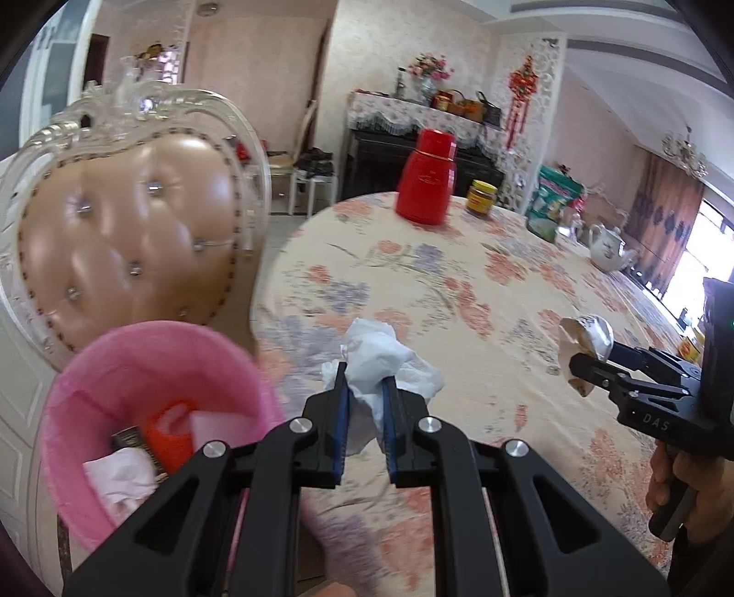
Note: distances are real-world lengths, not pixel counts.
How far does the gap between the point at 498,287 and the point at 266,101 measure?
3.84 meters

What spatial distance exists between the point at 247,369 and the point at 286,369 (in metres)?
0.06

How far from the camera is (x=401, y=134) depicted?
2134 millimetres

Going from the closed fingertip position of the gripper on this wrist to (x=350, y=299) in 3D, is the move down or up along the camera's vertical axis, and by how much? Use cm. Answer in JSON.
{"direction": "up", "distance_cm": 3.9}

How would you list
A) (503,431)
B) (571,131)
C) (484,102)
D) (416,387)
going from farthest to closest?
(571,131) → (484,102) → (503,431) → (416,387)

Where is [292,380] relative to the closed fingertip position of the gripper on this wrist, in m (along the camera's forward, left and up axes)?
(0.133, 0.071, -0.041)

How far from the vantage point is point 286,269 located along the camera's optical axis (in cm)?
41.4

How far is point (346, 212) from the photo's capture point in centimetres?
64.4

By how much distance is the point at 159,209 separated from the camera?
0.33 m

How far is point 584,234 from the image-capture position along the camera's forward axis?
3.04 metres

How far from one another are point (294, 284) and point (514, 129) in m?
2.85

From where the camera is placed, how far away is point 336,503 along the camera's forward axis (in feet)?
0.57

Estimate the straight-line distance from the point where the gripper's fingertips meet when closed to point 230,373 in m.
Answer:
0.17

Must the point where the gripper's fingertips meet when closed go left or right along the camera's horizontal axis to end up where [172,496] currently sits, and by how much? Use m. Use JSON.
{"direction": "left", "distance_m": 0.048}

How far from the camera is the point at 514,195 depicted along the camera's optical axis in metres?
2.37

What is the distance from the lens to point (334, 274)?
0.42m

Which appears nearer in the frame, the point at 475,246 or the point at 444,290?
the point at 444,290

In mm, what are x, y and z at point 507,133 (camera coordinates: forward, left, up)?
(2206, -1423, 1686)

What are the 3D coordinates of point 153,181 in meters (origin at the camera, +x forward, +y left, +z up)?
(0.310, 0.321, 0.182)

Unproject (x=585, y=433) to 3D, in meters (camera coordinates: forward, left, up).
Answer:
(0.243, -0.273, -0.162)

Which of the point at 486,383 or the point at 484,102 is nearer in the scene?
the point at 486,383

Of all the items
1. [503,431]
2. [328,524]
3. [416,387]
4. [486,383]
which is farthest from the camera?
[486,383]

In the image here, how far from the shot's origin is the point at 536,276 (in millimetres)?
563

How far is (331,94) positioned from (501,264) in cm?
241.3

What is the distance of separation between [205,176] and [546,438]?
597 mm

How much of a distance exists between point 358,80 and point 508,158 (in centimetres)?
163.1

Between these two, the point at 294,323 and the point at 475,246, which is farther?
the point at 475,246
